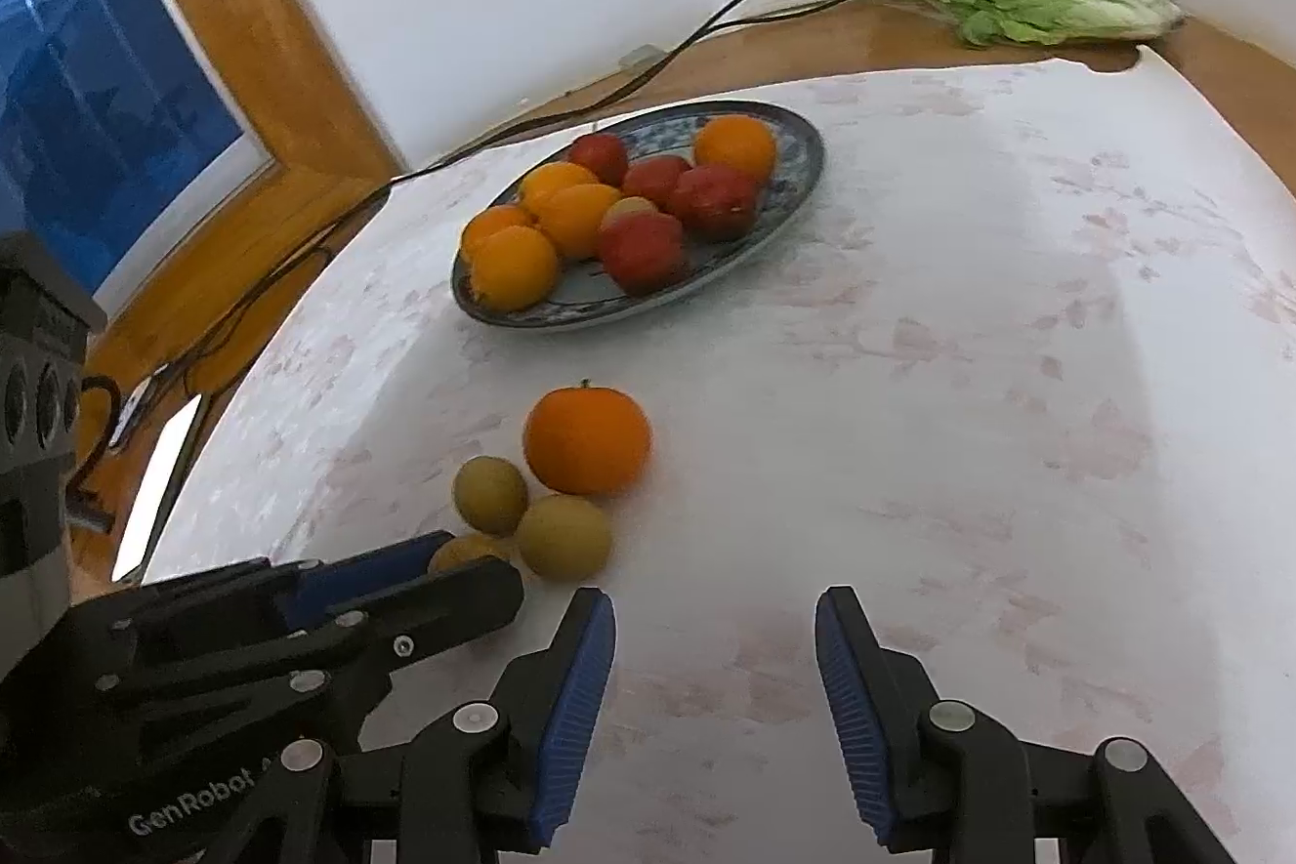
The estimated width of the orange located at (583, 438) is 0.036 m.
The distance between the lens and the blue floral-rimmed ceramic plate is 0.228 m.
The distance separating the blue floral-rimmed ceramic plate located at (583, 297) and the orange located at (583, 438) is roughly 0.099 m.
